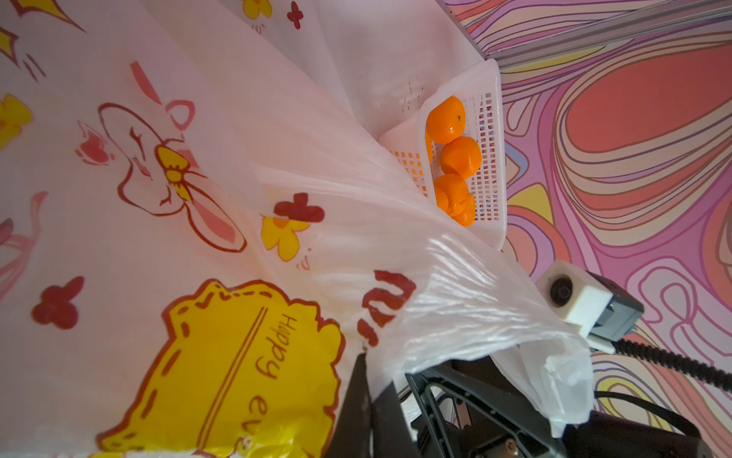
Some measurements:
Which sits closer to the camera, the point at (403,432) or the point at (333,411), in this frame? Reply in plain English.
The point at (403,432), I think.
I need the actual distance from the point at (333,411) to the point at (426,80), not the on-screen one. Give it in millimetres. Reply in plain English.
486 mm
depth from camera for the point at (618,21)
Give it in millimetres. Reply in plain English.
Close to 508 mm.
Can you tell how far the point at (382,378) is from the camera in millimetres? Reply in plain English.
The depth is 79 mm.
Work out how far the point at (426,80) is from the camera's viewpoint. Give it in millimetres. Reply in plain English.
It's roughly 464 mm from the lens.
